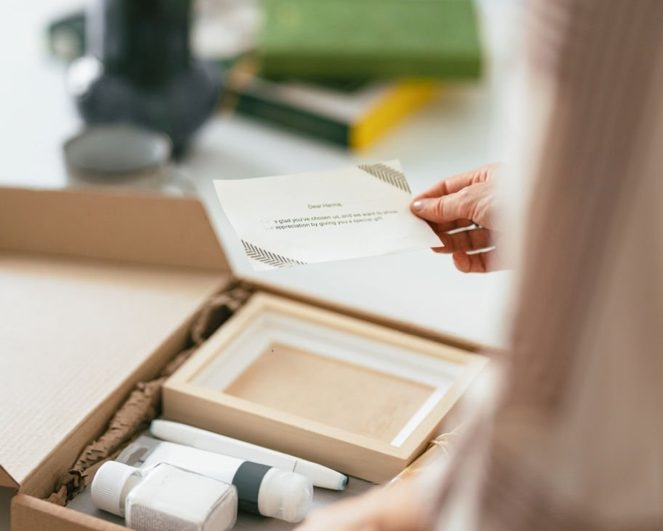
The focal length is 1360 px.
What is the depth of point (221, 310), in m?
0.982
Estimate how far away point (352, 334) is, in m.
0.948
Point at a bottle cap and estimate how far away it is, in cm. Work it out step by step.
Position in the image: (285, 495)
Edge pixels: (259, 492), (312, 499)
Span in pixels = √((312 − 259)² + (499 − 492)²) = 53 px
Actual span ≈ 3.2 cm
Distance = focal length × actual span / span in pixels = 1360 × 3.2 / 53 = 82.1 cm
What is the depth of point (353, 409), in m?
0.889
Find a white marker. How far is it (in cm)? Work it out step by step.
Position in the image: (247, 452)
Edge pixels: (151, 425), (346, 481)
Span in pixels = √((346 − 151)² + (481 − 425)²) = 203 px
Actual span ≈ 12.7 cm
Distance = focal length × actual span / span in pixels = 1360 × 12.7 / 203 = 85.1 cm
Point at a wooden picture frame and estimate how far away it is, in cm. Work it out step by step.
Position in the image: (320, 387)
Edge pixels: (174, 374), (458, 398)
Span in pixels = √((458 − 174)² + (398 − 374)²) = 285 px
Actual span ≈ 19.0 cm
Distance = focal length × actual span / span in pixels = 1360 × 19.0 / 285 = 90.7 cm
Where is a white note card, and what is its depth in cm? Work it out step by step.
Position in the image: (323, 215)
Edge pixels: (227, 215), (424, 222)
Span in pixels = √((424 − 227)² + (222 − 215)²) = 197 px
Actual span ≈ 12.7 cm
Distance = focal length × actual span / span in pixels = 1360 × 12.7 / 197 = 87.7 cm
